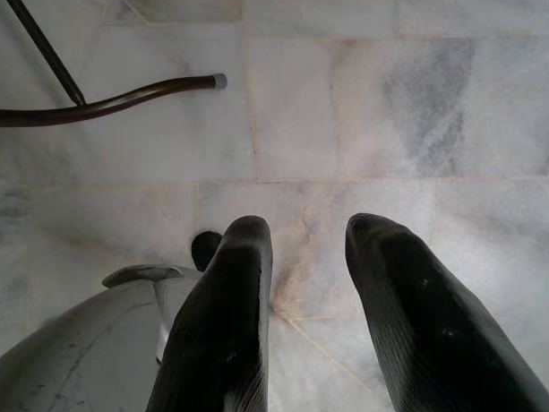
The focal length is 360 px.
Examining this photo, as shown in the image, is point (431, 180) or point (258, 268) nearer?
point (258, 268)

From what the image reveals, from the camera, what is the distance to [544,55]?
66.6cm

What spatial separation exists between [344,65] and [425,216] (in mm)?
317

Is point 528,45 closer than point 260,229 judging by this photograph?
No

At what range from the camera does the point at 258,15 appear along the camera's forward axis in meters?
0.682

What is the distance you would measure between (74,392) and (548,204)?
0.783m

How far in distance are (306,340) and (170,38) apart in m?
0.621

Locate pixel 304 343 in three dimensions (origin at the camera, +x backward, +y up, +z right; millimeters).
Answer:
(-654, -248, 53)

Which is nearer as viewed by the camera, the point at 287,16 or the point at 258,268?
the point at 258,268

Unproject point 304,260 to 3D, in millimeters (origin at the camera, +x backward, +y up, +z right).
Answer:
(-659, -98, 55)

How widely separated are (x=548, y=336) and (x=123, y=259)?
2.577 feet

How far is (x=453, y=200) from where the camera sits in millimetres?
661

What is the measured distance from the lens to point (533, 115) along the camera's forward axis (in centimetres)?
66.3

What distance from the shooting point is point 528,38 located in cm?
66.7

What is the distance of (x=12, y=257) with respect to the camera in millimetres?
674

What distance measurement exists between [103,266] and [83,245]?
0.179 ft

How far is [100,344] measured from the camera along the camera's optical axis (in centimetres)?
15.4

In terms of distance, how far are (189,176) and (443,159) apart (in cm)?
47.1

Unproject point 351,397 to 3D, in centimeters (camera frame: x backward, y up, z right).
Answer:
(-65.0, -34.3, 13.8)

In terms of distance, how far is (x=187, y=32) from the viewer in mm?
682

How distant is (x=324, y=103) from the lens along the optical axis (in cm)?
67.0
